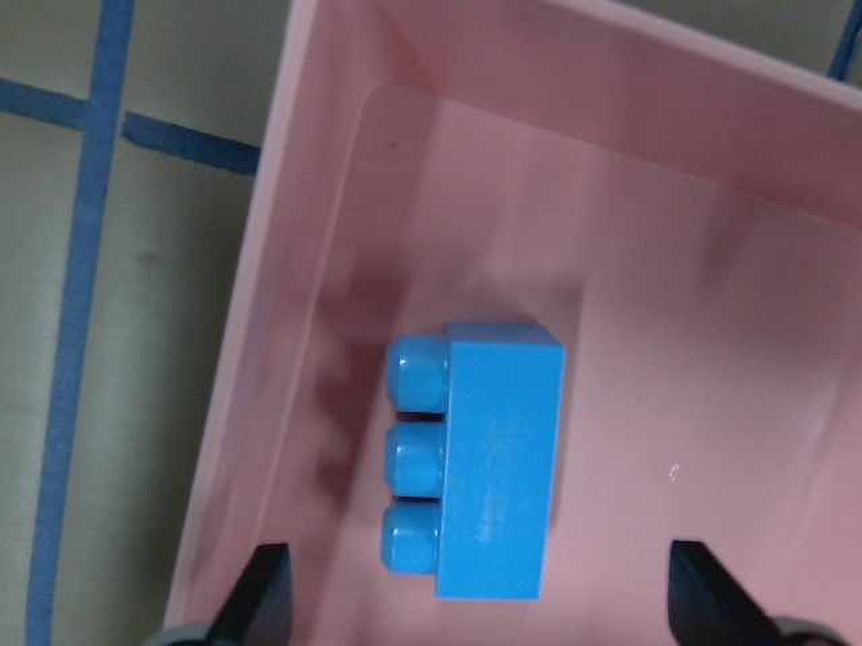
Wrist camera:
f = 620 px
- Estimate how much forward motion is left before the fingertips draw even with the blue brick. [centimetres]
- Around 5.4 cm forward.
